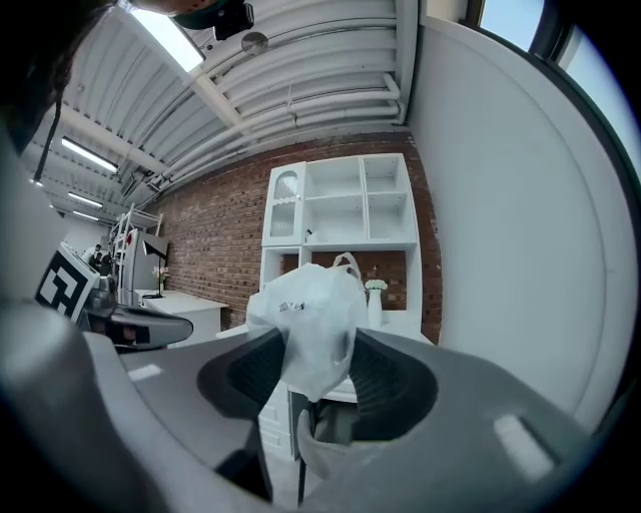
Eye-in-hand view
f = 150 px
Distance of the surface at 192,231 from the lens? 167.8 cm
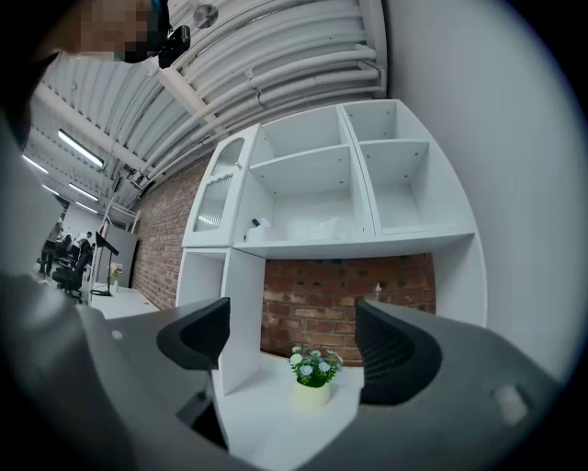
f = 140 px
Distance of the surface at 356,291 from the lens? 52.3 cm
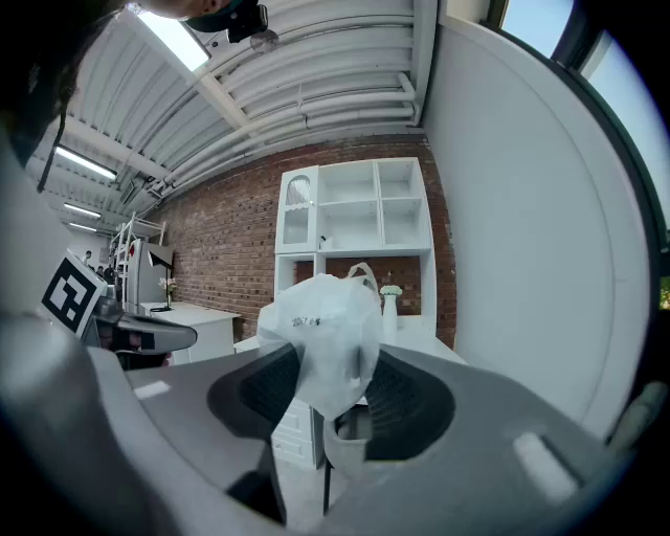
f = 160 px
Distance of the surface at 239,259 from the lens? 145.7 cm
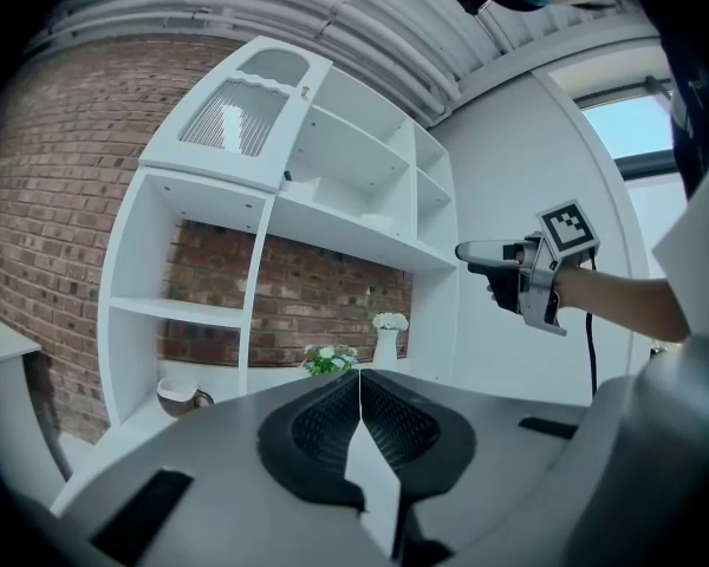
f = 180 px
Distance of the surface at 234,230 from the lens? 52.2 cm
